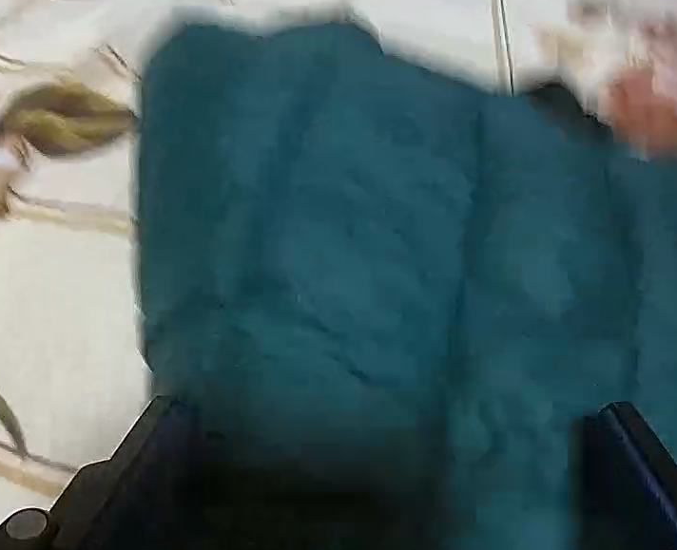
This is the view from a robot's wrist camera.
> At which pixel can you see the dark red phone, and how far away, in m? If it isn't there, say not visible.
not visible
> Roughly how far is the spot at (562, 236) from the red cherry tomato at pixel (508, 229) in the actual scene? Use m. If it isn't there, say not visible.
not visible
